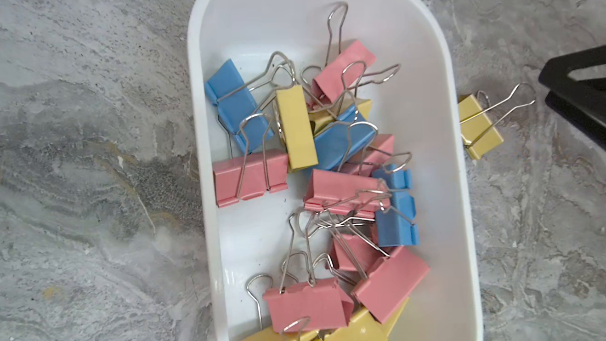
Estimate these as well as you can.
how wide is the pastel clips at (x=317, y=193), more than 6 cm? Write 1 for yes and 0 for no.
0
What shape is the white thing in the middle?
It is roughly rectangular with rounded corners.
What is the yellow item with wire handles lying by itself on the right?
A binder clip
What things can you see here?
There are pink, blue and yellow binder clips, most of them in a white plastic container, on a grey marbled surface.
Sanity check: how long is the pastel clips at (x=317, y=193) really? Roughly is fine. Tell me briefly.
5 cm, roughly.
